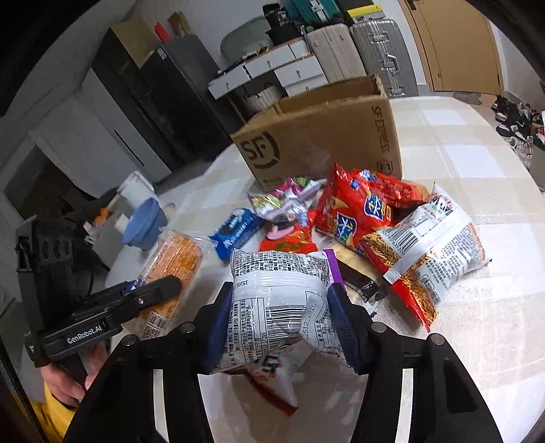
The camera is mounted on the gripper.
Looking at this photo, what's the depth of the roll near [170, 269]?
18.1 centimetres
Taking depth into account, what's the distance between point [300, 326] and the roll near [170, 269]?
14.6 centimetres
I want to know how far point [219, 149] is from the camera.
235.6 centimetres
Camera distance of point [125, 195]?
85.8 centimetres
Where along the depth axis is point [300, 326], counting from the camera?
9.5 centimetres
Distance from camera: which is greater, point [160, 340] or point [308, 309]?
point [308, 309]
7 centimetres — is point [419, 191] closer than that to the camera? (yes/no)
no
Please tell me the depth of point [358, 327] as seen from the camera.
7.5 centimetres
